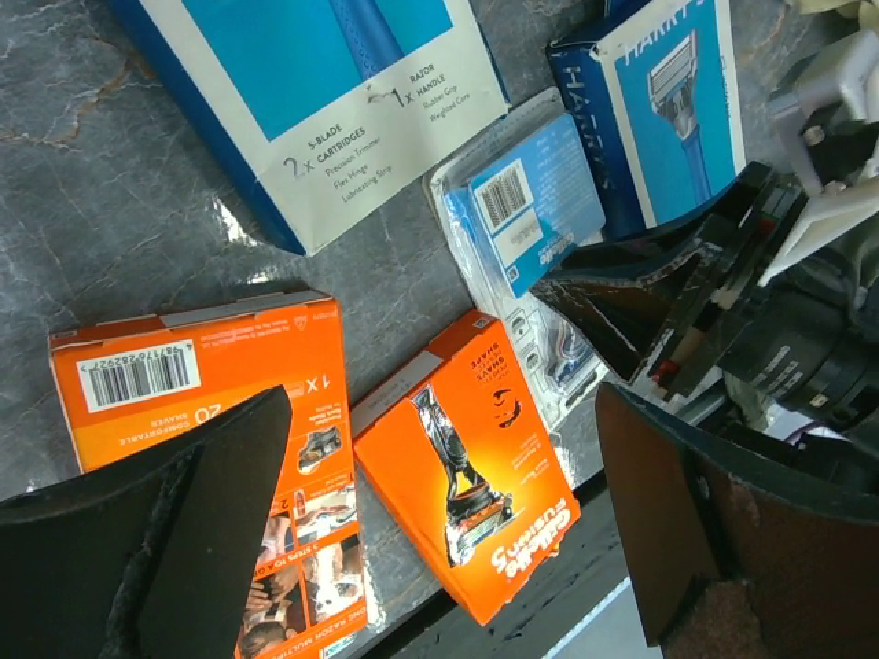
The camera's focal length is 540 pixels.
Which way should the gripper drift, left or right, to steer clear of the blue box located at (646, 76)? left
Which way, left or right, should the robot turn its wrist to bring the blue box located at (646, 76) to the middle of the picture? right
